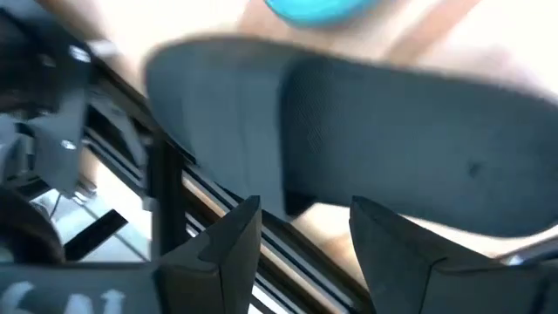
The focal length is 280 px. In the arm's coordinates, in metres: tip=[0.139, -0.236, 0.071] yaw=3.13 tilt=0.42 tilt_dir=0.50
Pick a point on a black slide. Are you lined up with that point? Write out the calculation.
Black slide: at (307, 126)
Spot straight below the gripper: (335, 146)
Gap right in the picture ≈ -0.015 m
Gap up in the picture ≈ 0.011 m
Picture right, in the arm's axes = (cos(yaw), sin(yaw)) = (cos(3.13), sin(3.13)) = (-1.000, 0.012)
Picture up, in the arm's axes = (-sin(yaw), cos(yaw)) = (-0.012, -1.000)
Move = gap right × picture right + gap up × picture up = -0.015 × (-1.000, 0.012) + 0.011 × (-0.012, -1.000) = (0.015, -0.011) m
New position = tip + move = (0.139, -0.236) + (0.015, -0.011) = (0.154, -0.247) m
Distance to move = √(0.015² + (-0.011)²) = 0.019 m
Lined up (within 0.02 m)? 0.019 < 0.02, so yes
